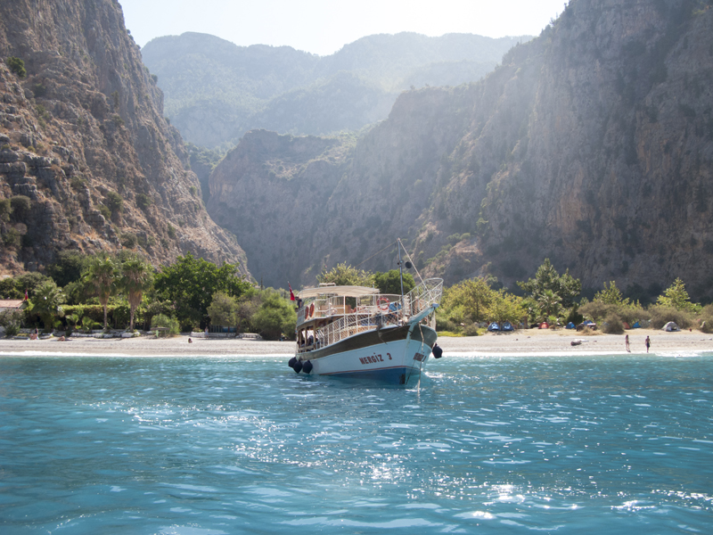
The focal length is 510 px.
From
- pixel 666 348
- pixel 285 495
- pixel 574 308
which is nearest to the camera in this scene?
pixel 285 495

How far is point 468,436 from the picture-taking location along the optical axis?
1410cm

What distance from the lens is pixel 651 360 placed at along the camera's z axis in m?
38.6

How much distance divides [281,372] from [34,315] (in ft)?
144

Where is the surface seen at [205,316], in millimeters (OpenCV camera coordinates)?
(-20836, 6700, 69812)

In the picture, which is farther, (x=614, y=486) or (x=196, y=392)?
(x=196, y=392)

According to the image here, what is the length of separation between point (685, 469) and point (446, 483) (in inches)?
211

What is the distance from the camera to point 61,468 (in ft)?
37.1

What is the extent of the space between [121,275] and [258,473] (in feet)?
182

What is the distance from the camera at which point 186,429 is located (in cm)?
1555

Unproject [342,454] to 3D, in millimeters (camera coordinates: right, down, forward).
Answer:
(-341, 4614, 12508)

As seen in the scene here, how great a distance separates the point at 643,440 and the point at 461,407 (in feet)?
21.2

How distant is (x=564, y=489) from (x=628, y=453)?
3720 mm

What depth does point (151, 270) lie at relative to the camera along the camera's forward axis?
73375 mm

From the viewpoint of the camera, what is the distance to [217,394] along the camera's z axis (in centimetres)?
2278

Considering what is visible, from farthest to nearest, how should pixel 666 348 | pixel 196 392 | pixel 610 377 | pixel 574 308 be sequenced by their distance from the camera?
pixel 574 308 → pixel 666 348 → pixel 610 377 → pixel 196 392

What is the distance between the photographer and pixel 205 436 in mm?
14586

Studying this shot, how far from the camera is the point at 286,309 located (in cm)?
6562

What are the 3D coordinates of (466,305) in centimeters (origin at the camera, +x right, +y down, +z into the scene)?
(1642, 565, 7550)

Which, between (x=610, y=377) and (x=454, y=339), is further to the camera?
(x=454, y=339)

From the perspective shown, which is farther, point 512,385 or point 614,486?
point 512,385

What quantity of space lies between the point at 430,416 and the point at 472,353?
3145 cm

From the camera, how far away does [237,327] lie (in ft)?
220
